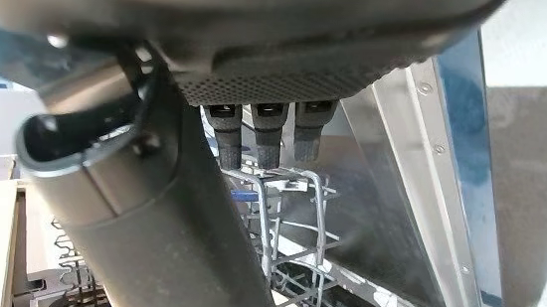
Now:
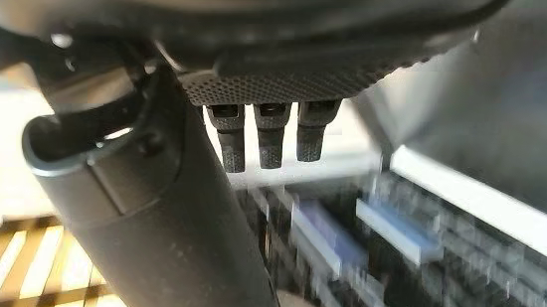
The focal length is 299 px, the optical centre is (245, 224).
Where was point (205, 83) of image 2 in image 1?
on the gripper
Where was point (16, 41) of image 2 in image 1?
on the gripper
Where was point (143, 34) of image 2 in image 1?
on the gripper
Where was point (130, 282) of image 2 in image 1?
on the gripper
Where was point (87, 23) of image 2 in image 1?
on the gripper
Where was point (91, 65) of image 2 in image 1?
on the gripper
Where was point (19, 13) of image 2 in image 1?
on the gripper
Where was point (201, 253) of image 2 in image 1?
on the gripper
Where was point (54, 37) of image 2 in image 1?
on the gripper
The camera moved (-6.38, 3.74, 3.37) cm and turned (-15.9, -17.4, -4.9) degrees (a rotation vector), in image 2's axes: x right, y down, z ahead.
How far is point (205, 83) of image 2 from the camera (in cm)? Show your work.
In image 1: it moves with the camera, so can't triangulate
Depth by eye: about 7.2 cm
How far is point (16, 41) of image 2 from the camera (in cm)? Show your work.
In image 1: it moves with the camera, so can't triangulate
Depth by eye: about 4.6 cm
